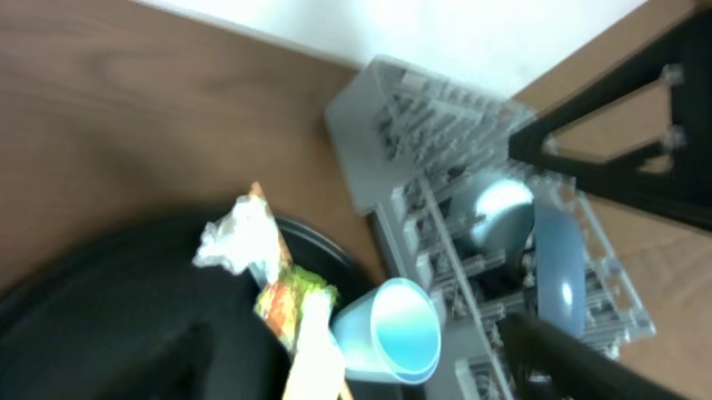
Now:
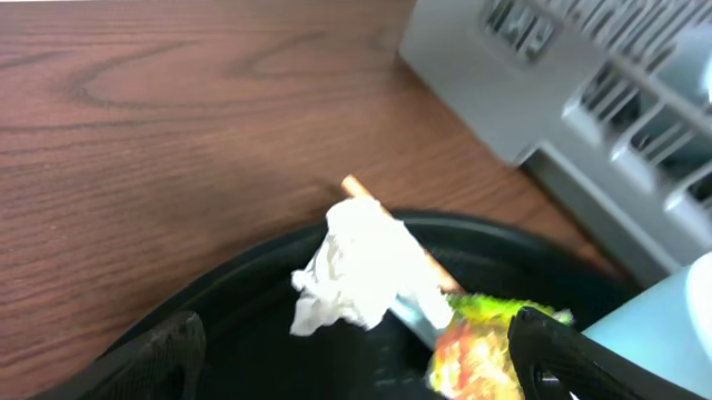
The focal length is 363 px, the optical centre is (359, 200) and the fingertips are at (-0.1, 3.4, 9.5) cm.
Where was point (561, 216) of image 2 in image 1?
[375, 252]
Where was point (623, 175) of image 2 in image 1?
[406, 240]
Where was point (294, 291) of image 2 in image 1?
[199, 240]
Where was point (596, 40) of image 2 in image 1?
[416, 163]
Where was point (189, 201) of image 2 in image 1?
[146, 170]
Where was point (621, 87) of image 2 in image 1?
[420, 191]
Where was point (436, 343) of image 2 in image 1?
[264, 288]
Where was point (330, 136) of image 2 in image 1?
[255, 153]
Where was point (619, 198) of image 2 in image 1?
[402, 252]
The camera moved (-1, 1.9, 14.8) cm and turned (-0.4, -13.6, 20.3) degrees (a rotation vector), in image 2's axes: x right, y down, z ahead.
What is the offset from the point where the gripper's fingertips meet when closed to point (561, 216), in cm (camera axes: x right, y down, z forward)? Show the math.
Same point in image 1: (375, 252)
Lens distortion: small
With the camera's turn undone = (375, 252) rotated by (0.4, 13.6, -20.3) degrees = (480, 227)
Disparity in x = 480 - 561 = -81 px
Pixels from centre = 480 - 359 = 121 px
Depth = (focal length × move right - pixels from centre × move ahead) / disparity = (363 × (-1) - 121 × 14.8) / (-81) = (-363 - 1790.8) / (-81) = -2153.8 / (-81) = 26.6 cm
Right of the camera ≈ 15.0 cm
Down from the camera ≈ 1.2 cm
Offset = (right, down, depth) - fingertips = (15.0, 1.2, 26.6) - (-0.1, 3.4, 9.5) = (15.1, -2.2, 17.1) cm
Would closing now pinch that exact spot? no
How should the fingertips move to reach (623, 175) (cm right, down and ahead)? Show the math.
Same point in image 1: (406, 240)
Lens distortion: small
With the camera's turn undone = (406, 240) rotated by (0.4, 13.6, -20.3) degrees = (508, 204)
Disparity in x = 508 - 623 = -115 px
Pixels from centre = 508 - 359 = 149 px
Depth = (focal length × move right - pixels from centre × move ahead) / disparity = (363 × (-1) - 149 × 14.8) / (-115) = (-363 - 2205.2) / (-115) = -2568.2 / (-115) = 22.3 cm
Right of the camera ≈ 16.5 cm
Down from the camera ≈ -1.6 cm
Offset = (right, down, depth) - fingertips = (16.5, -1.6, 22.3) - (-0.1, 3.4, 9.5) = (16.6, -5.0, 12.8) cm
Would closing now pinch that exact spot? no
